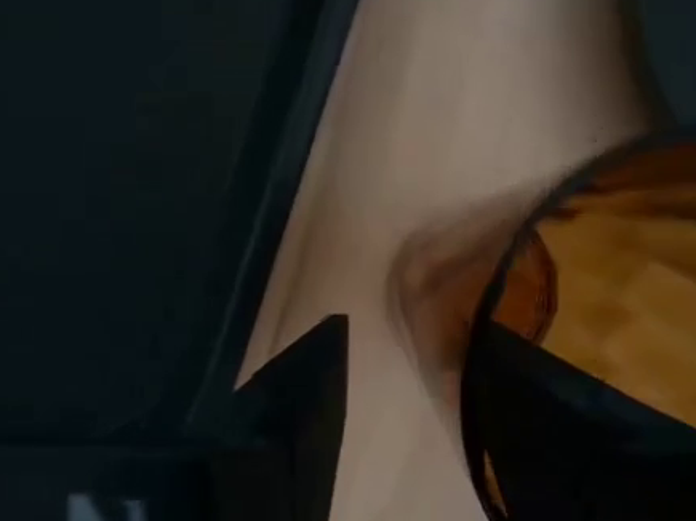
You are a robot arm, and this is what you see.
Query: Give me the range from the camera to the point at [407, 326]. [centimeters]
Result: About 19.0 cm
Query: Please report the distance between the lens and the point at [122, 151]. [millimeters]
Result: About 171 mm
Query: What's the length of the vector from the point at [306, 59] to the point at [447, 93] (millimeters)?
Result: About 52 mm
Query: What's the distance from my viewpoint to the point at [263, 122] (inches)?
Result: About 6.9 in
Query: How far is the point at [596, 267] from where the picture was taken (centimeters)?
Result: About 14.8 cm
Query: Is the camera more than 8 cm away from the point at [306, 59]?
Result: Yes
